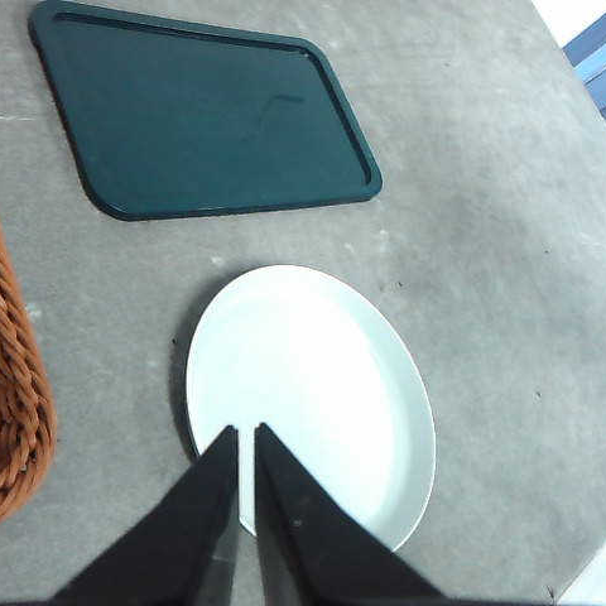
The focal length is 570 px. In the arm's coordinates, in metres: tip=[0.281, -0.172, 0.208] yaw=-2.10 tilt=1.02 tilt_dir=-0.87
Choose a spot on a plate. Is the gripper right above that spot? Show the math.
Plate: at (293, 354)
Going straight down, the gripper lands at: (56, 566)
Offset right in the image ≈ 0.125 m
Offset up in the image ≈ 0.133 m
Image right, in the arm's axes = (cos(yaw), sin(yaw)) = (cos(-2.10), sin(-2.10)) = (-0.505, -0.863)
Image up, in the arm's axes = (-sin(yaw), cos(yaw)) = (0.863, -0.505)
Move = offset right × image right + offset up × image up = 0.125 × (-0.505, -0.863) + 0.133 × (0.863, -0.505) = (0.052, -0.175) m
Target = tip + move = (0.281, -0.172) + (0.052, -0.175) = (0.333, -0.347) m
Distance to move = √(0.052² + (-0.175)²) = 0.183 m
Lined up (within 0.02 m)? 0.183 ≥ 0.02, so no
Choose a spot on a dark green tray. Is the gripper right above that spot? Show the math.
Dark green tray: at (192, 119)
Going straight down, the gripper lands at: (56, 566)
Offset right in the image ≈ 0.036 m
Offset up in the image ≈ 0.292 m
Image right, in the arm's axes = (cos(yaw), sin(yaw)) = (cos(-2.10), sin(-2.10)) = (-0.505, -0.863)
Image up, in the arm's axes = (-sin(yaw), cos(yaw)) = (0.863, -0.505)
Move = offset right × image right + offset up × image up = 0.036 × (-0.505, -0.863) + 0.292 × (0.863, -0.505) = (0.234, -0.179) m
Target = tip + move = (0.281, -0.172) + (0.234, -0.179) = (0.515, -0.351) m
Distance to move = √(0.234² + (-0.179)²) = 0.295 m
Lined up (within 0.02 m)? 0.295 ≥ 0.02, so no
